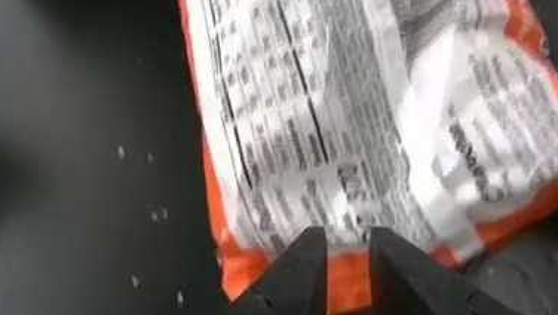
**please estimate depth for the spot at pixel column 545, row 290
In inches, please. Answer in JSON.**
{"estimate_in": 5.0}

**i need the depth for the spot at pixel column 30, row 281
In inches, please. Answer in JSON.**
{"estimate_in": 6.5}

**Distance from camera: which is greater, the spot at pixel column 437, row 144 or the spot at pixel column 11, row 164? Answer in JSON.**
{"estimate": "spot at pixel column 11, row 164"}

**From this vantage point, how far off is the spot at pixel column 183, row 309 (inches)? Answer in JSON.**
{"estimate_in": 5.8}

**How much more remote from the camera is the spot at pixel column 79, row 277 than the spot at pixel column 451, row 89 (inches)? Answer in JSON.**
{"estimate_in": 1.6}

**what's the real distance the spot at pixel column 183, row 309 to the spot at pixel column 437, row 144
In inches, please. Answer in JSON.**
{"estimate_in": 3.5}

